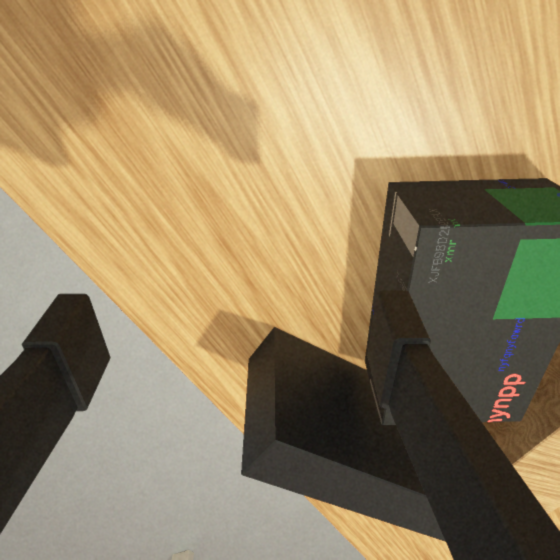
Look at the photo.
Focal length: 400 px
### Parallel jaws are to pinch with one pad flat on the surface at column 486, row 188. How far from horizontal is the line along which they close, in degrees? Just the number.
0

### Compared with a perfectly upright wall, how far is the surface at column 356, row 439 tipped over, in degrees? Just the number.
0

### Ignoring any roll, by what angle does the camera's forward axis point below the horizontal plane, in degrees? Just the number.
57

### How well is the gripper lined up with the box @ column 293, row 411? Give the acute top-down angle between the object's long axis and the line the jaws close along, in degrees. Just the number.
32

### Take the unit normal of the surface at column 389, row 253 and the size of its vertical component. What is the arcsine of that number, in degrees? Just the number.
0

